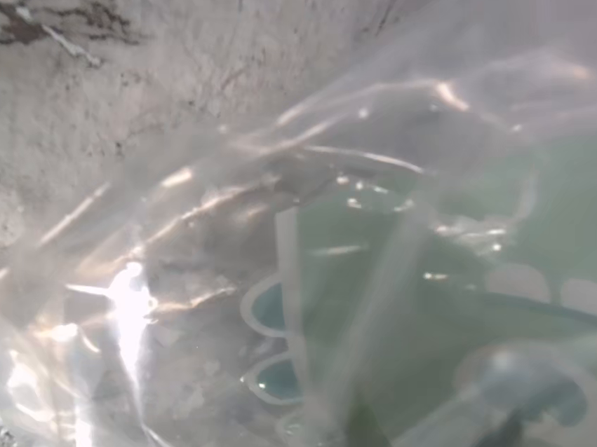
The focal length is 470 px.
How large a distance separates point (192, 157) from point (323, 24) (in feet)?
0.145

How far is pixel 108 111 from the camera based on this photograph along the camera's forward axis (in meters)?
0.107

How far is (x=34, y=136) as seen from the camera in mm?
100

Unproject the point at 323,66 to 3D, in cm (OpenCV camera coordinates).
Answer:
(0.5, -3.8, 13.2)

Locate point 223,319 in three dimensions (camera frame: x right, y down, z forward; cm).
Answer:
(-2.5, 2.9, 14.9)

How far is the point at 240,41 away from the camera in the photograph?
117 millimetres

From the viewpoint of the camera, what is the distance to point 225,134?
0.411 ft

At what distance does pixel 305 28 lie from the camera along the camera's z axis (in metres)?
0.124

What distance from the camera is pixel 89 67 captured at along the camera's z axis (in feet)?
0.329

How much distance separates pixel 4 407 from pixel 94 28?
4.24 inches

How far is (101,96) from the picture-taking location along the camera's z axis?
0.342 feet

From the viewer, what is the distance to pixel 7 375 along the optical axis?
0.397ft

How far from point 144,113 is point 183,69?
0.043 ft

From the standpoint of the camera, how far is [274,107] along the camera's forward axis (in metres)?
0.129

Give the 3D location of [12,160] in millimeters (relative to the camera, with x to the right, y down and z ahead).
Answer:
(-66, -14, 99)
